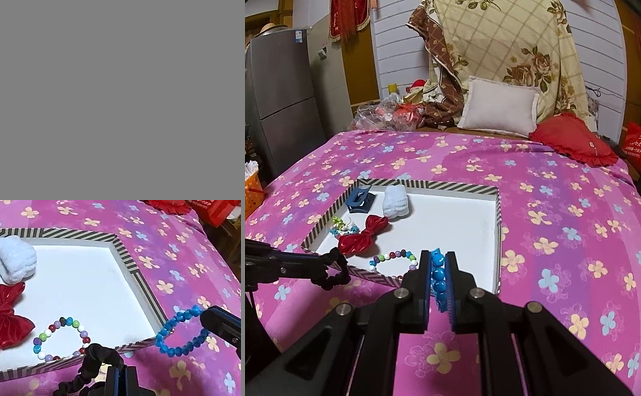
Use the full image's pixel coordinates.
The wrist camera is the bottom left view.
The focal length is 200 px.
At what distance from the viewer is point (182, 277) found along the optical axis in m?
0.482

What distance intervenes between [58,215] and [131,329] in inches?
12.19

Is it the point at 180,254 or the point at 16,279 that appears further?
the point at 180,254

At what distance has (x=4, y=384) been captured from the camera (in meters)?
0.180

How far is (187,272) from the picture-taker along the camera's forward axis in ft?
1.676

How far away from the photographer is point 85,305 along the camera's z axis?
296mm

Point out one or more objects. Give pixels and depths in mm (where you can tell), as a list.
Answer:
- black scrunchie (86, 376): 130 mm
- multicolour bead bracelet (61, 337)
- red bow (2, 322): 201 mm
- striped-rim tray (149, 299): 330 mm
- white fluffy scrunchie (15, 259): 240 mm
- blue bead bracelet (181, 331)

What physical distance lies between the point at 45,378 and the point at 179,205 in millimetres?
840

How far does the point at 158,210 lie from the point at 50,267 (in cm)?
58.2

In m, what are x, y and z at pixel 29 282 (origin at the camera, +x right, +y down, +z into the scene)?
(-0.132, -0.026, 0.277)

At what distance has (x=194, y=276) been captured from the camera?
51.8 centimetres

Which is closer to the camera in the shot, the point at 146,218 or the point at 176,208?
the point at 146,218

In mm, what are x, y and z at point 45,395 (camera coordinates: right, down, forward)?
(-83, 105, 195)

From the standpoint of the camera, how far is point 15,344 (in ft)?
0.699

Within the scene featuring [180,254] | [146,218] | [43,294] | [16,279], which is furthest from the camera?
[146,218]

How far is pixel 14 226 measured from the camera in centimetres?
34.4

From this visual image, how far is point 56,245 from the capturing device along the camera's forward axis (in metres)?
0.349

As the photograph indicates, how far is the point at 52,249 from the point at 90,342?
0.183m
